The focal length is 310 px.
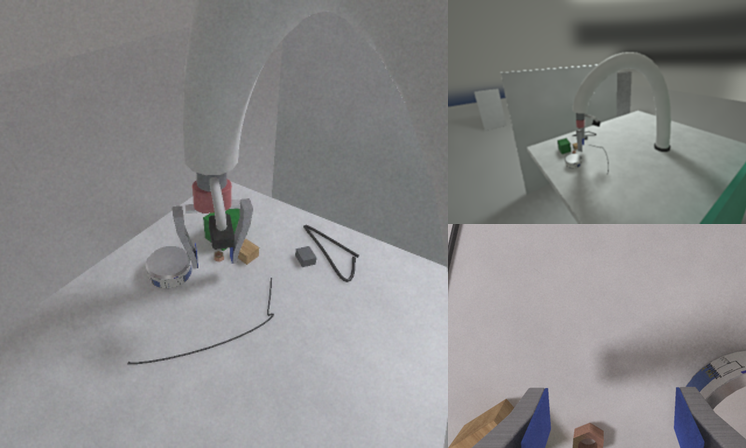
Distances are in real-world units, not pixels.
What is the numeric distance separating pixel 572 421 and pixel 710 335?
0.103 m

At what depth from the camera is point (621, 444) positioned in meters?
0.209

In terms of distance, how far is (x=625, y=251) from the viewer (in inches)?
6.65

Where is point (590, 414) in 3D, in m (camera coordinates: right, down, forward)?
(-0.004, 0.051, 0.202)

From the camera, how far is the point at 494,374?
194 mm

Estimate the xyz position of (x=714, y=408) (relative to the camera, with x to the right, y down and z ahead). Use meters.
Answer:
(0.061, 0.037, 0.160)

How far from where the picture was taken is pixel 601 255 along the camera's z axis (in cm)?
17.0

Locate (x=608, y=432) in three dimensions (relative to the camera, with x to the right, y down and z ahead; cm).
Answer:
(0.8, 6.4, 20.6)

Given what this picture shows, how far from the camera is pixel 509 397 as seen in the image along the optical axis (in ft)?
0.651

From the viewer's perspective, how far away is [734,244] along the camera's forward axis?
0.167 m

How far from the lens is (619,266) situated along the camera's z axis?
0.172m

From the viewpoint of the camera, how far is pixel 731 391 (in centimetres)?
15.7

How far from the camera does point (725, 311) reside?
0.179 meters
